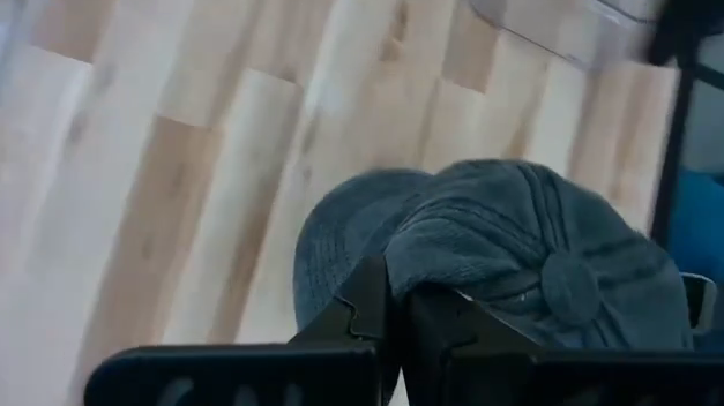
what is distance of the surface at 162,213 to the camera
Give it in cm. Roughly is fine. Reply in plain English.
The surface at 162,213 is at a depth of 24 cm.
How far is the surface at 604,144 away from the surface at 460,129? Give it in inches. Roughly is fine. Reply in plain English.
From the surface at 604,144 to the surface at 460,129 it is 6 in.
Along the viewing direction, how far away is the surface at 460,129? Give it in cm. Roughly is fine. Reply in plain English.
Seen from the camera, the surface at 460,129 lies at a depth of 29 cm.
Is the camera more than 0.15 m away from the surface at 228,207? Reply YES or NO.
YES
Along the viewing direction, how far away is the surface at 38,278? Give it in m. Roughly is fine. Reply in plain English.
The surface at 38,278 appears at a camera distance of 0.22 m.
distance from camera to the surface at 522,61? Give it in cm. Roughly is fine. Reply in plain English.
The surface at 522,61 has a depth from the camera of 31 cm.
